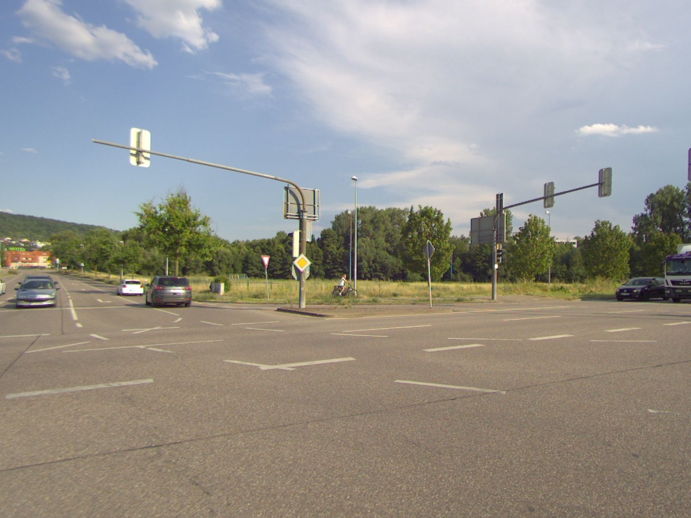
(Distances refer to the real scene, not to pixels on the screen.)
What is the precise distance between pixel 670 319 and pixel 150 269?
50.2 m

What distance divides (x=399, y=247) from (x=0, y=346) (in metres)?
38.0

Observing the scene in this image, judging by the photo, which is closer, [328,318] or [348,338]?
[348,338]

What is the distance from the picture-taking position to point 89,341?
9324mm

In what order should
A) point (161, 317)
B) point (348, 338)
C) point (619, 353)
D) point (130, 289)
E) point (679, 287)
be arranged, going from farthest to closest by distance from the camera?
point (130, 289)
point (679, 287)
point (161, 317)
point (348, 338)
point (619, 353)

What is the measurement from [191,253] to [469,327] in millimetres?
36804

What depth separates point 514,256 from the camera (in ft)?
160

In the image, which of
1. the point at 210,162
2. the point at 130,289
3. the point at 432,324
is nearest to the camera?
the point at 432,324

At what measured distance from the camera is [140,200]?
37.3 metres

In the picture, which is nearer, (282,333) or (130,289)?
(282,333)

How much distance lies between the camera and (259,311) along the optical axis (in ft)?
55.7

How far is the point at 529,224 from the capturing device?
48.1 metres

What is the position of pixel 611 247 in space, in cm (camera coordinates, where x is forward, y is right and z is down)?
(5633, 3603, -154)

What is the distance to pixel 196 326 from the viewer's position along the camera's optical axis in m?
11.8

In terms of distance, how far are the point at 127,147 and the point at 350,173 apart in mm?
15060

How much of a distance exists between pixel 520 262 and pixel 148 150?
44152mm

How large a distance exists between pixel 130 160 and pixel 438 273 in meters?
32.5

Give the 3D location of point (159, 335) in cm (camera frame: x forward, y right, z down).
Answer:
(1006, -424, 168)

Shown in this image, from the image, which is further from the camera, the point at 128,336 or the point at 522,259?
the point at 522,259

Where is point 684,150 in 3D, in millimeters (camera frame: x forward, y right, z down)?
(16654, 13675, -4209)

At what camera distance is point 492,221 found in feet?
86.7

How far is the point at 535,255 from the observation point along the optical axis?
49798mm

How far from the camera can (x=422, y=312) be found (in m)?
15.4
